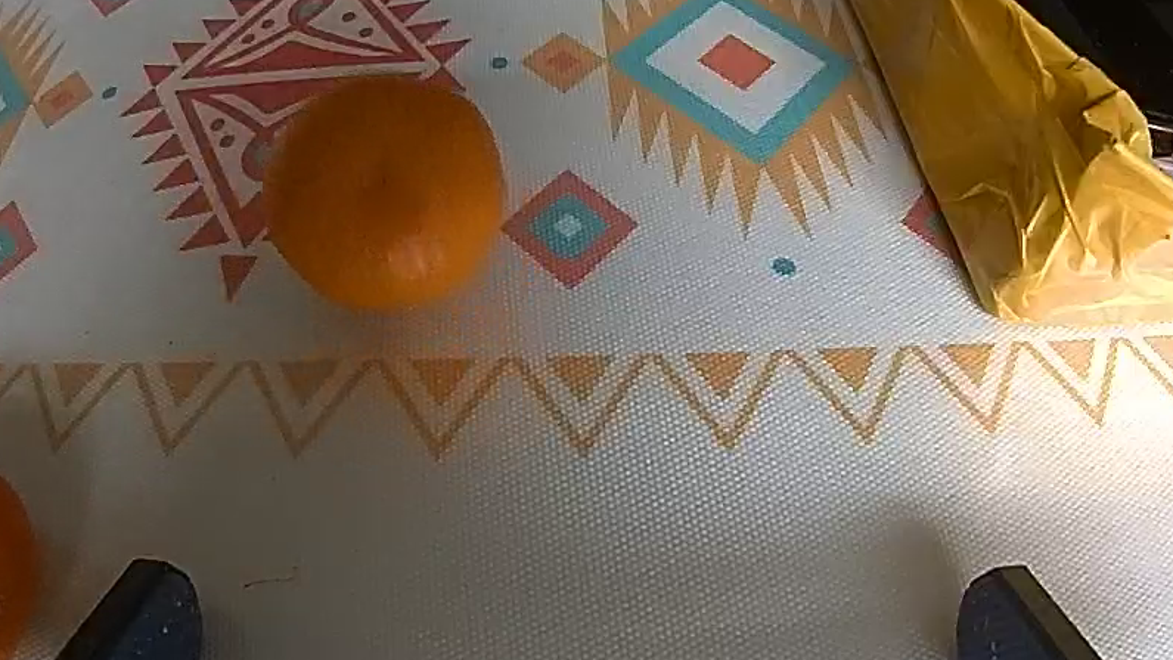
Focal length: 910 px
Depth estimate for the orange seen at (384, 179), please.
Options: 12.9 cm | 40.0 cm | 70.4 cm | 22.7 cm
12.9 cm
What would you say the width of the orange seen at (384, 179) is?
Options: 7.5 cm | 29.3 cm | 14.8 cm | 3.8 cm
3.8 cm
